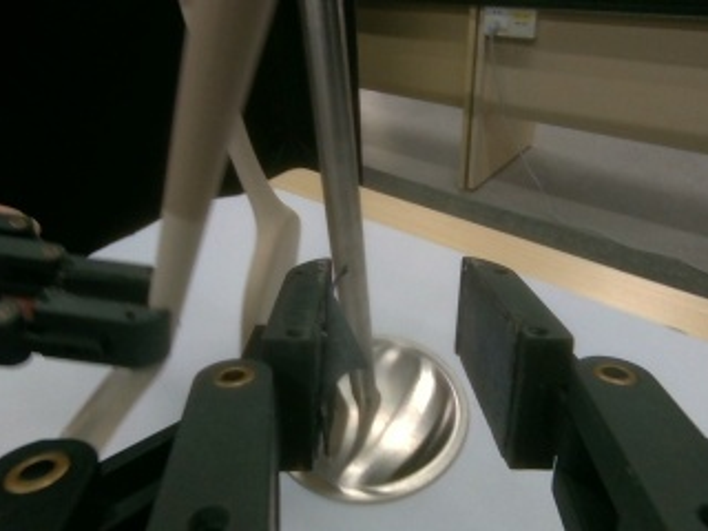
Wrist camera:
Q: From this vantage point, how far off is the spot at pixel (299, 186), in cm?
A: ~67.2 cm
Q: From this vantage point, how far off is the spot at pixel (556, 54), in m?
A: ~1.526 m
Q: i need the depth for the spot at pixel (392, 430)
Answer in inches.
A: ~13.3 in
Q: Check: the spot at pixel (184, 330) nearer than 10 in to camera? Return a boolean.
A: false
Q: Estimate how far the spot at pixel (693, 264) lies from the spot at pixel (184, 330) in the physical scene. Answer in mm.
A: ~1665 mm
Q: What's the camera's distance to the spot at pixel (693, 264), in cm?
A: ~154.0 cm
